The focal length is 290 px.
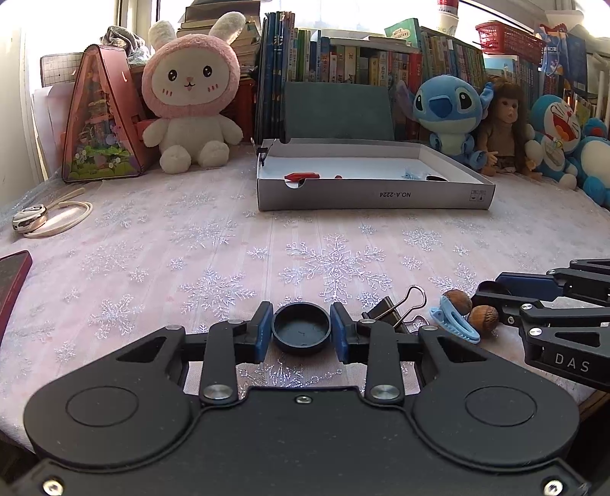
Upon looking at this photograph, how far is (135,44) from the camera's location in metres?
0.488

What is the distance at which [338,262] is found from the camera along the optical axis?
0.732 feet

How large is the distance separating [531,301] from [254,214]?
253mm

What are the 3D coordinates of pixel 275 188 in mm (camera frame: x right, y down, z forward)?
(-27, -51, 281)

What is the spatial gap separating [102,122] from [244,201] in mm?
322

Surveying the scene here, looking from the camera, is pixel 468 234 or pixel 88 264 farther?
pixel 468 234

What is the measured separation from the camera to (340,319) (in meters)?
0.118

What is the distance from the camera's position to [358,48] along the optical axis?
1.663 ft

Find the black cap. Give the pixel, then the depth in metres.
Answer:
(301,329), 0.153 metres

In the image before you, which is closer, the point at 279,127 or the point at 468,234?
the point at 468,234

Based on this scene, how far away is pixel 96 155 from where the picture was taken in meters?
0.387

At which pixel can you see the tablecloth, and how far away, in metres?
(152, 244), 0.234 metres

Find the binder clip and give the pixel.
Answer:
[396, 311]

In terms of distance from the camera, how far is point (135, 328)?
151 mm

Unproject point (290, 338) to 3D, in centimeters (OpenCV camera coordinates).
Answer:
(-0.7, 5.4, 14.8)

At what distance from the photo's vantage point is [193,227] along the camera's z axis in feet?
0.857

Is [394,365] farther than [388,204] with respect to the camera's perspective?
No

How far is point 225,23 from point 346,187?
0.382 meters

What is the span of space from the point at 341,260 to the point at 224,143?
1.012 ft

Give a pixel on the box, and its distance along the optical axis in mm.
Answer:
(373,197), 295 mm

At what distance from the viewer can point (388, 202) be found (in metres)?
0.300
